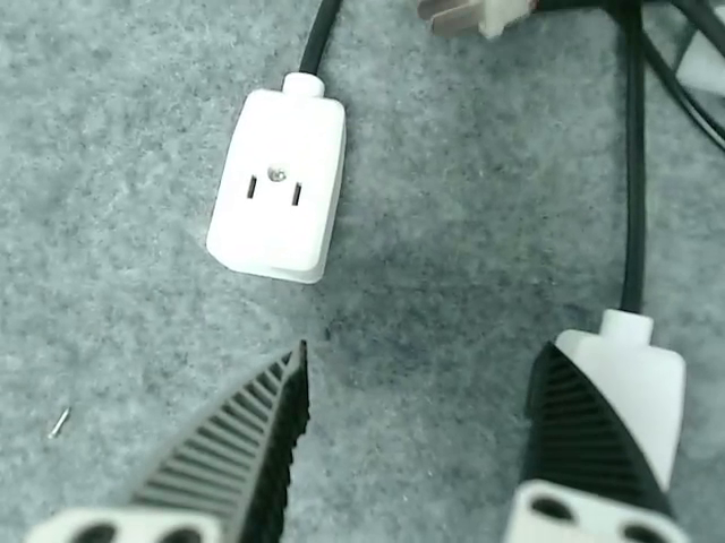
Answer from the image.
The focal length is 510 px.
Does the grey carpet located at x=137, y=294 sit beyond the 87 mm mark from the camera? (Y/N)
Y

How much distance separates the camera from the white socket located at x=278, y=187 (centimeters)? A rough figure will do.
13 cm

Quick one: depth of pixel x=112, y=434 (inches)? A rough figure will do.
6 in

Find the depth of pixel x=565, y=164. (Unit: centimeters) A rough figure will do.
15 cm

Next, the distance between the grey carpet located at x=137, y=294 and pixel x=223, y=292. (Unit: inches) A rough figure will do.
1 in

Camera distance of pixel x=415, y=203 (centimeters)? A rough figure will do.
15 cm

